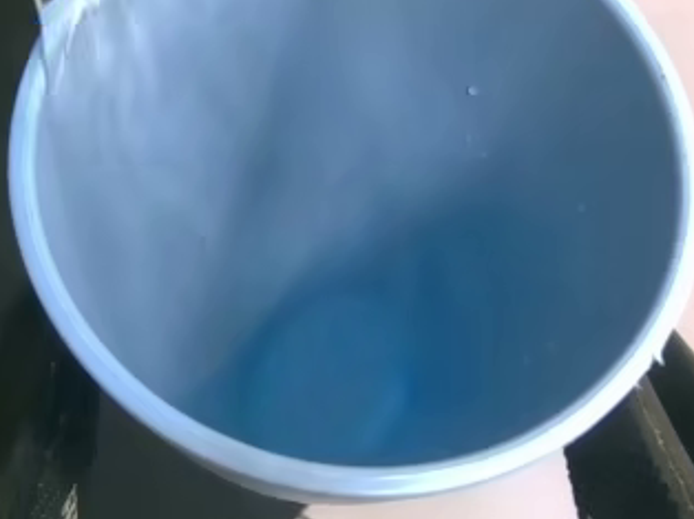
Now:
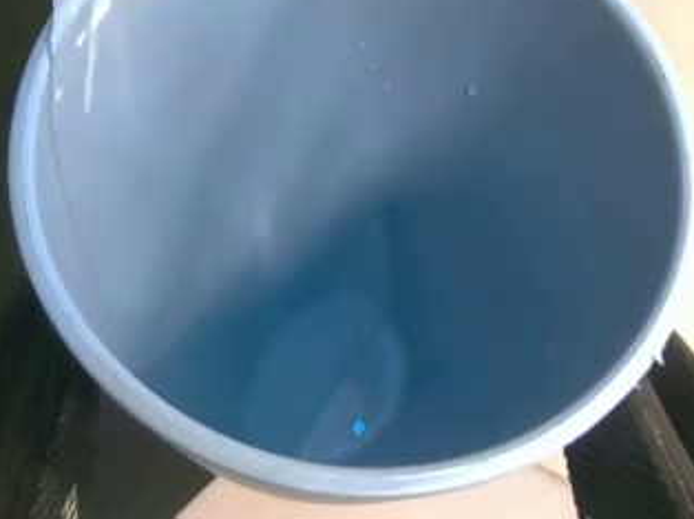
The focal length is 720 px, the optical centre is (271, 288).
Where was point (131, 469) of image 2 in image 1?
hidden
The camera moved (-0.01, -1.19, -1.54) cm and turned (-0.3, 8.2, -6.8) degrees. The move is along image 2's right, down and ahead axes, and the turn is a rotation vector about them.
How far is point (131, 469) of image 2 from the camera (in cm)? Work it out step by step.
Same point in image 1: hidden, so can't triangulate
Depth ≈ 44.2 cm
